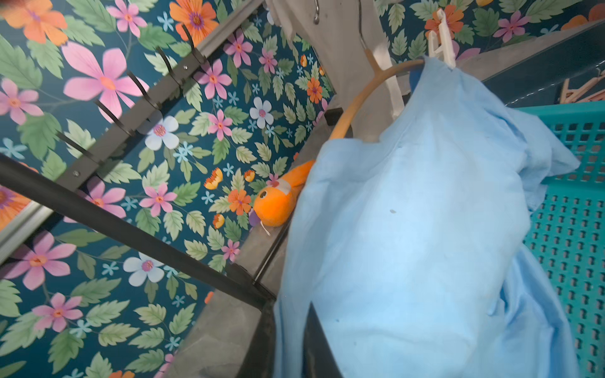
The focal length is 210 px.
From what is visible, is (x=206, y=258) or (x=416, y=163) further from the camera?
(x=206, y=258)

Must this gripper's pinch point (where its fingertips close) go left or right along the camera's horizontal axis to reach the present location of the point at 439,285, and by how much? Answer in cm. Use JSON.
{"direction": "right", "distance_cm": 7.4}

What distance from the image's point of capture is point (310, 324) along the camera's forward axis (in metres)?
0.076

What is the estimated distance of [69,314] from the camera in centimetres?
41.1

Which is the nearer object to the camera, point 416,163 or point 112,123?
point 416,163

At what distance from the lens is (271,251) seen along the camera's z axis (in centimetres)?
51.4

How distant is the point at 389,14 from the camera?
0.616m

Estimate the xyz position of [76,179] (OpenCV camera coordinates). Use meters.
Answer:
(-0.386, -0.020, 0.378)

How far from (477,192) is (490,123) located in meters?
0.061

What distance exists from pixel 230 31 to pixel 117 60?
27.3 cm

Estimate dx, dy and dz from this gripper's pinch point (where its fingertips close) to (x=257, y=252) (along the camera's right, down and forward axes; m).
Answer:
(-0.094, 0.105, 0.477)

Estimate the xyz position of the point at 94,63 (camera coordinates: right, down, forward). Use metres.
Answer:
(-0.368, -0.223, 0.393)

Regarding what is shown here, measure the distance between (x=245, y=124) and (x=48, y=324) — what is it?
578mm

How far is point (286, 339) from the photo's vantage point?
73mm

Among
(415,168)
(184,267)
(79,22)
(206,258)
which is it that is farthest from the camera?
(206,258)

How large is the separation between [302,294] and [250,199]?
59.5 cm

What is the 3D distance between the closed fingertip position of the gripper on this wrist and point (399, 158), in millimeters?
98

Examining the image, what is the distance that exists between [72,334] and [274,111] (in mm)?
693

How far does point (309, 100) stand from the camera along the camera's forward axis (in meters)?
0.801

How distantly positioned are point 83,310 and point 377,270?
0.595 metres

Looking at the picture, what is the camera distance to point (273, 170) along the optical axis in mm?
713

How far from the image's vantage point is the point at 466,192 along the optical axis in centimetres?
13.0

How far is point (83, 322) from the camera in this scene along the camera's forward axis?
0.426 m

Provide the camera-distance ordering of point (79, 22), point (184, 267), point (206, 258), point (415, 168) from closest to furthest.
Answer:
point (415, 168) → point (184, 267) → point (79, 22) → point (206, 258)

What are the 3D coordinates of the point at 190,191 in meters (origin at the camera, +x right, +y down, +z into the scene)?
(-0.261, 0.001, 0.542)

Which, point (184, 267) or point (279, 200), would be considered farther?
point (279, 200)

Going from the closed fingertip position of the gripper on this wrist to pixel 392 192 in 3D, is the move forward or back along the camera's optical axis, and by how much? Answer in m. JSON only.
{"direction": "forward", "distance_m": 0.020}
